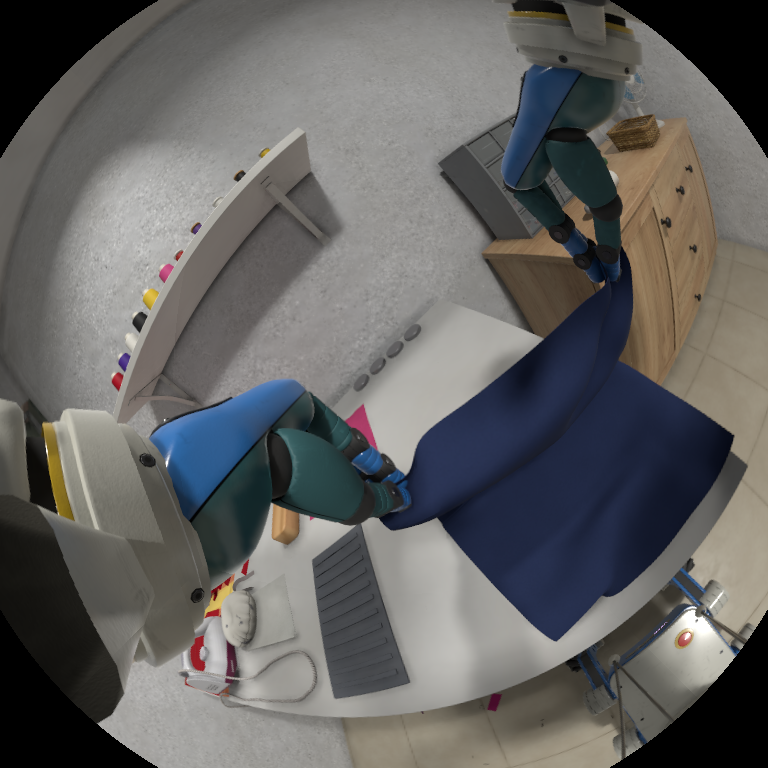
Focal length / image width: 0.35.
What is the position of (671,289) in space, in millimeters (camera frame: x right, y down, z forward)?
(930, -306, 465)

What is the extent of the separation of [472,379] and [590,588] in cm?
35.3

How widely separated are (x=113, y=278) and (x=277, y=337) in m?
0.644

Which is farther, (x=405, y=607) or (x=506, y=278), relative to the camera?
(x=506, y=278)

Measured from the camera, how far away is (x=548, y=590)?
15.7 centimetres

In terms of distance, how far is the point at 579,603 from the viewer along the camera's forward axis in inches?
4.85

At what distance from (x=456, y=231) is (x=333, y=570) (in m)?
0.883

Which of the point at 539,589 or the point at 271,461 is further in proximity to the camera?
the point at 539,589

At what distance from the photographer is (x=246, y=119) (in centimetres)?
41.8

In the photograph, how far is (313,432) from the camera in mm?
138

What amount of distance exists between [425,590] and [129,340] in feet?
2.916

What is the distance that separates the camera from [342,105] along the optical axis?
46.0cm

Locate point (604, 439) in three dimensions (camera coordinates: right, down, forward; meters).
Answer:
(0.230, 0.058, 0.209)

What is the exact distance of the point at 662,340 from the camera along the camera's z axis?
0.548 m

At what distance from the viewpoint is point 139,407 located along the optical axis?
2.010 feet

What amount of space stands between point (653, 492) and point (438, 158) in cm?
88.5

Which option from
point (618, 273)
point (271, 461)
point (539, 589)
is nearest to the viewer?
point (271, 461)

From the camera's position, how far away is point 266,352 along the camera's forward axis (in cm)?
73.5

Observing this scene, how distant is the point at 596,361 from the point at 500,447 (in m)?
0.127

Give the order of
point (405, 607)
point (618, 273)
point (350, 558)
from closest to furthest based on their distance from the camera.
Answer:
1. point (618, 273)
2. point (405, 607)
3. point (350, 558)

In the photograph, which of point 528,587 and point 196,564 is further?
point 528,587

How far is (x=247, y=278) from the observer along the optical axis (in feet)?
2.084

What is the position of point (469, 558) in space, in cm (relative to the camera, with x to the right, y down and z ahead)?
(9.4, 19.2, 24.2)
